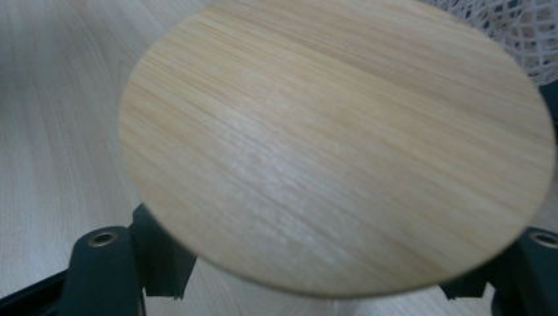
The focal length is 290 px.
estimated depth of the spot at pixel (20, 202): 185 millimeters.
the spot at pixel (20, 202) / the spot at pixel (21, 219) distance: 14 millimeters.
the spot at pixel (74, 88) depth estimate: 249 millimeters.
